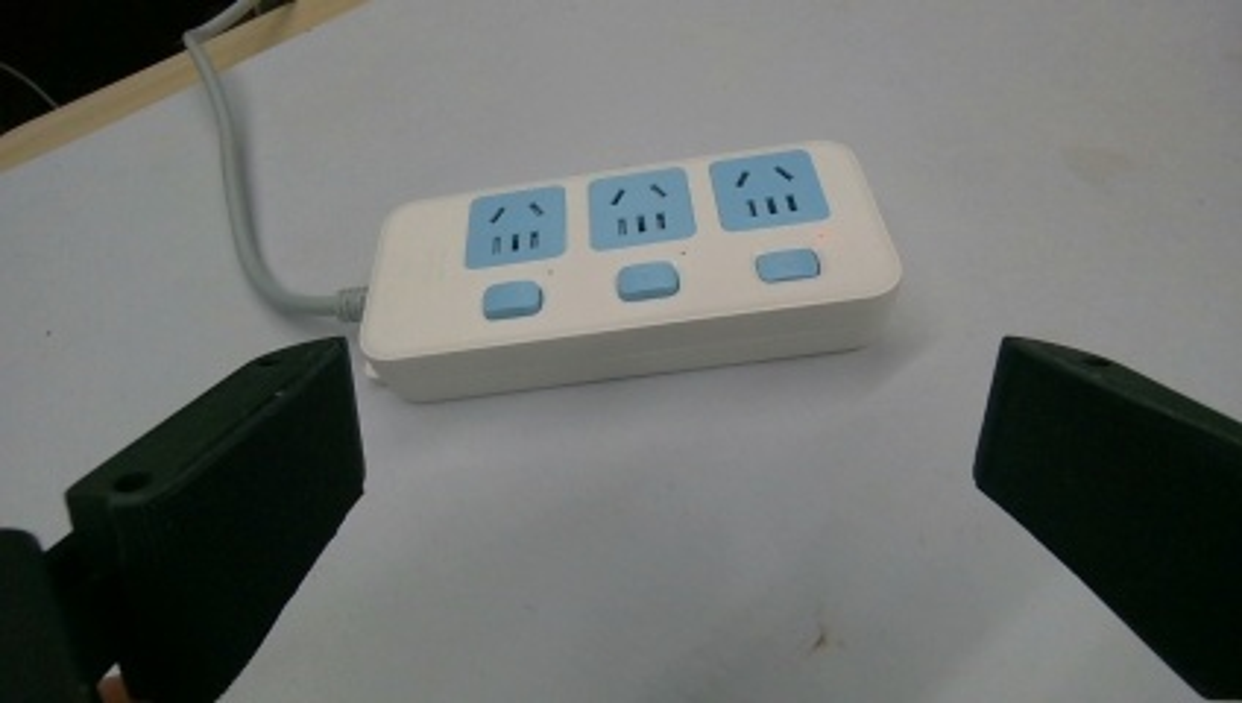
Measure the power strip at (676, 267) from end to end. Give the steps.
Actual size ~ 16.4 cm
Endpoints: (368, 310), (887, 238)
Size in pixels = sqrt((887 - 368)**2 + (310 - 238)**2) = 524 px
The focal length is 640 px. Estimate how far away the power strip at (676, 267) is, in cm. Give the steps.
Distance from the camera = focal length * actual size / size in pixels = 640 * 16.4 / 524 = 20.0 cm
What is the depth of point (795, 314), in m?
0.18
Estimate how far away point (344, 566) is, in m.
0.19
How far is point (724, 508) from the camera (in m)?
0.18
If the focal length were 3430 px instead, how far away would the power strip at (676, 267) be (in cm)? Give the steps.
Distance from the camera = focal length * actual size / size in pixels = 3430 * 16.4 / 524 = 107.4 cm
